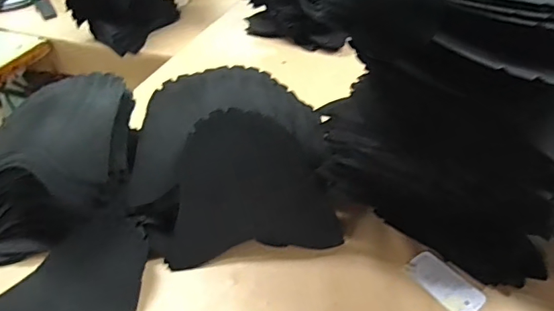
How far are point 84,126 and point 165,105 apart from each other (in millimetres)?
125

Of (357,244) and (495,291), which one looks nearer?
(495,291)

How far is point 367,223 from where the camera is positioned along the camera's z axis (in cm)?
71.0

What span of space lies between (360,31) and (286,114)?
0.247 meters

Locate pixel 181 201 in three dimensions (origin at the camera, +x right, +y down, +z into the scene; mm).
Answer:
(-141, 68, 696)

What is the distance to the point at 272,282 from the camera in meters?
0.656

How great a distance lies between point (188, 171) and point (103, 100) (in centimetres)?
19.2

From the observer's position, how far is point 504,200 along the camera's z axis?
0.468 meters

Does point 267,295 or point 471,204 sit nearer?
point 471,204

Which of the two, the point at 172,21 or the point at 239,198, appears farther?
the point at 172,21

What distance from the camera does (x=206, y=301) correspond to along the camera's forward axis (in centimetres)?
64.4

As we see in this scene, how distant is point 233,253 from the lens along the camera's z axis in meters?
0.698

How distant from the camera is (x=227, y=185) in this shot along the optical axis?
0.703 metres

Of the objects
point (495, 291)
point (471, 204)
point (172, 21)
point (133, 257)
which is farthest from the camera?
point (172, 21)

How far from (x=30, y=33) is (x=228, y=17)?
0.653 metres

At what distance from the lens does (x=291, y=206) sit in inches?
27.45

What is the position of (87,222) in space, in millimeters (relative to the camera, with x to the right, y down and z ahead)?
(-284, 101, 705)

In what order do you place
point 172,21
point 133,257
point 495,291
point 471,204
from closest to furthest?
point 471,204, point 495,291, point 133,257, point 172,21

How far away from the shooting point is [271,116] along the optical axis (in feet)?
2.282

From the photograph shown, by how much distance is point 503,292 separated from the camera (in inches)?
23.97

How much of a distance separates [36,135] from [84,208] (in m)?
0.138

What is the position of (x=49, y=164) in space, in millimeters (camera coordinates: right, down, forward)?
(-331, 13, 686)

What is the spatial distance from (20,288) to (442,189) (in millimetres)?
595
